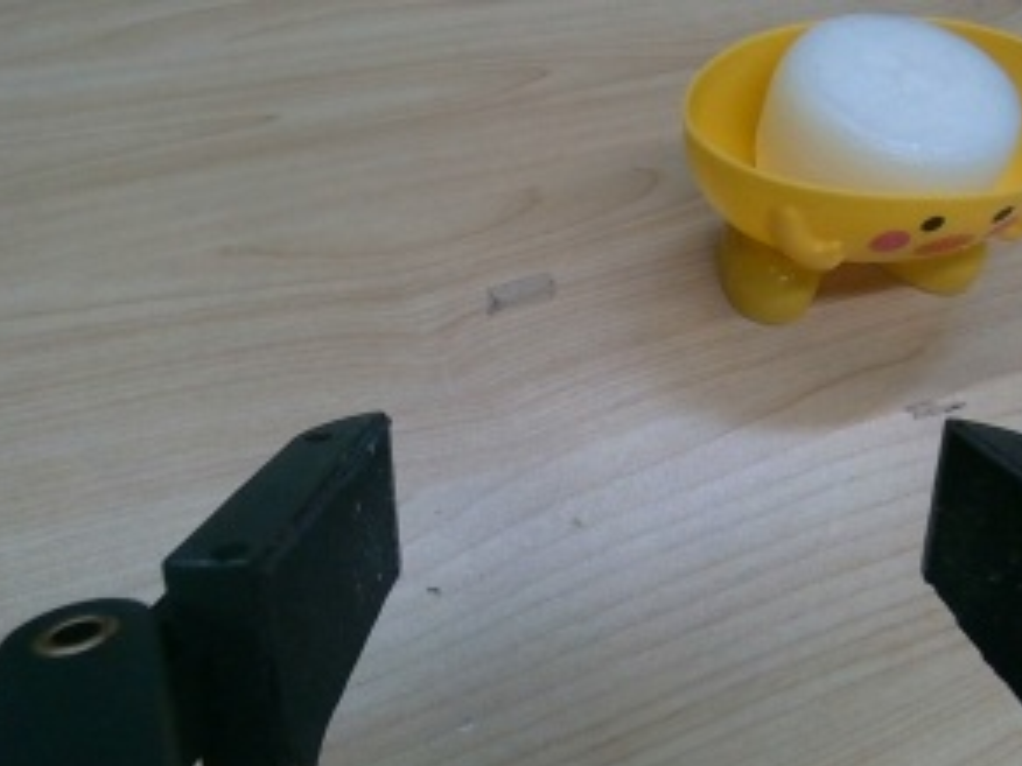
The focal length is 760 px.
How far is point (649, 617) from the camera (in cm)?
18.0
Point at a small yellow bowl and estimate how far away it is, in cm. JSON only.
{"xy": [806, 229], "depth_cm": 19.0}
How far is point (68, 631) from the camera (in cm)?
6.4
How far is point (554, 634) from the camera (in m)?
0.18
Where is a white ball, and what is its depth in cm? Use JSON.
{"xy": [894, 103], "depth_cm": 18.7}
